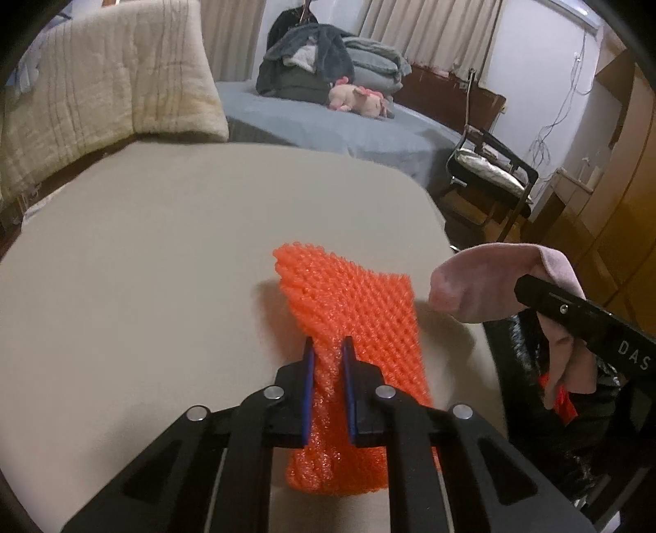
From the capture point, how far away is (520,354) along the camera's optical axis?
0.542 ft

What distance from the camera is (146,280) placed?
0.154 meters

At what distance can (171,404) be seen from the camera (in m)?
0.107

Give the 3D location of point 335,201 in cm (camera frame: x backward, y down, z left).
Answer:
(-27.8, -8.9, -0.9)

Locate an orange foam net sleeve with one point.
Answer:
[361, 304]

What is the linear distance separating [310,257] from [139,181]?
0.267m

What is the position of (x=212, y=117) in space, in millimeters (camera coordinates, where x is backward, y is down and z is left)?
(-307, -258, 183)

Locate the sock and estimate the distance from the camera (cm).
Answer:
[484,283], 15.3 cm

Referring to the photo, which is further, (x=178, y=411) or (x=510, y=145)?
(x=510, y=145)

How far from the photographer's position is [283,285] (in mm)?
137

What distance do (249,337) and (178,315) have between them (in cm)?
5.2

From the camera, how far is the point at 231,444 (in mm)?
53

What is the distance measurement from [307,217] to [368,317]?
14.2 cm

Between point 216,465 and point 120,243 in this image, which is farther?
point 120,243

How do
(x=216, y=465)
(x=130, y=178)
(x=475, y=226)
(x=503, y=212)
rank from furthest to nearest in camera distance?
(x=503, y=212)
(x=475, y=226)
(x=130, y=178)
(x=216, y=465)

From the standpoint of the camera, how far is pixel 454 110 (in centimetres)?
172.5

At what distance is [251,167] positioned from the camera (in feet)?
0.982

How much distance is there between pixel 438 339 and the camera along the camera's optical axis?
7.17 inches

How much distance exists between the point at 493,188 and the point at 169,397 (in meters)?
1.287
